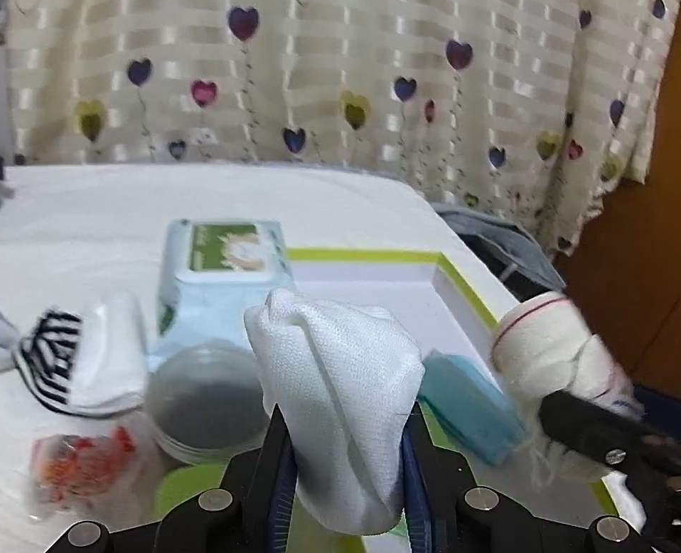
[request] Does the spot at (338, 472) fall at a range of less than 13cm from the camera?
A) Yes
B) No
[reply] A
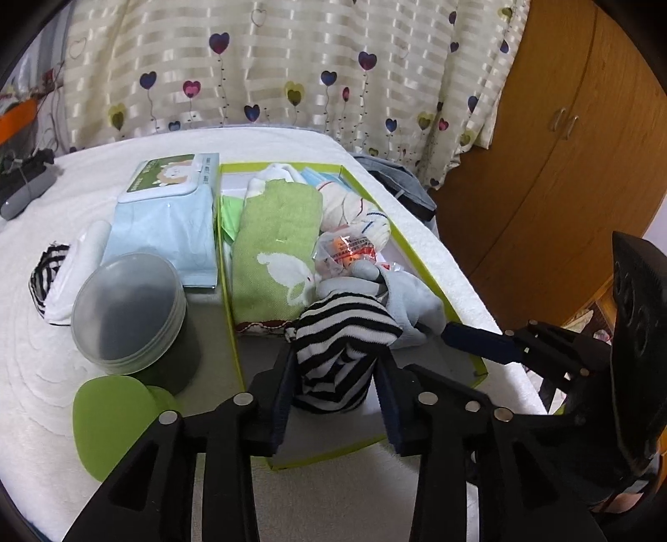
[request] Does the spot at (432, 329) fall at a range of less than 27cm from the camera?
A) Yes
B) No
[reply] A
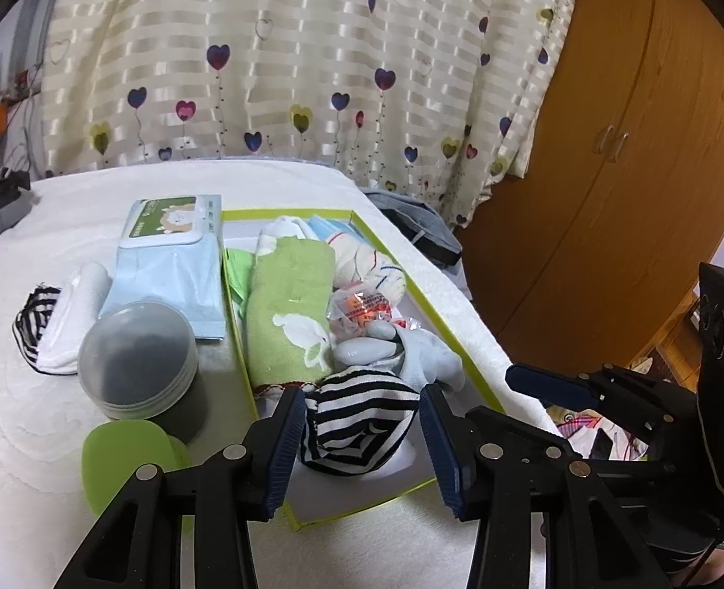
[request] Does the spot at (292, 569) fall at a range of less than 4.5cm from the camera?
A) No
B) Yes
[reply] A
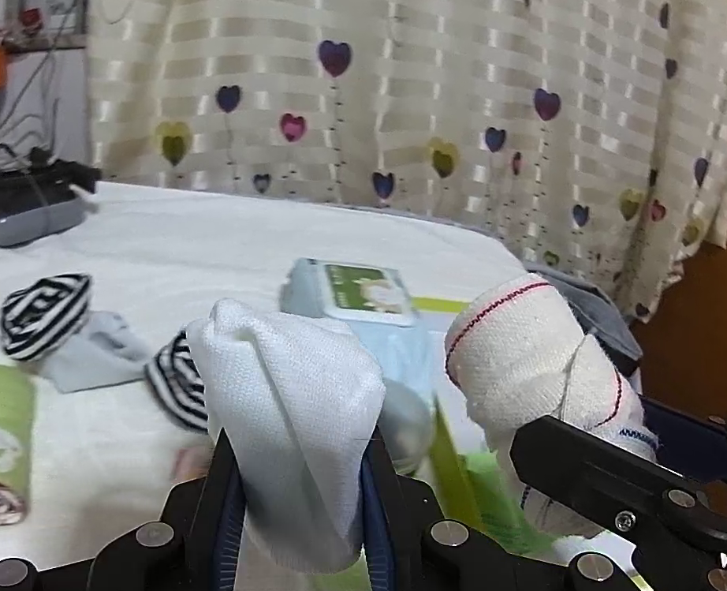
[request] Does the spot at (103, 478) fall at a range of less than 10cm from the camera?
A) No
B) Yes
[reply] A
